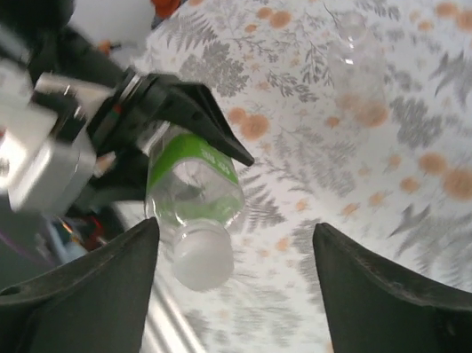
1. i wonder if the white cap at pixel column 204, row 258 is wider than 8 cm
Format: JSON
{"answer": false}
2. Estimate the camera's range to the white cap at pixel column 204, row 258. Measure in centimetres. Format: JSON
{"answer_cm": 18.3}
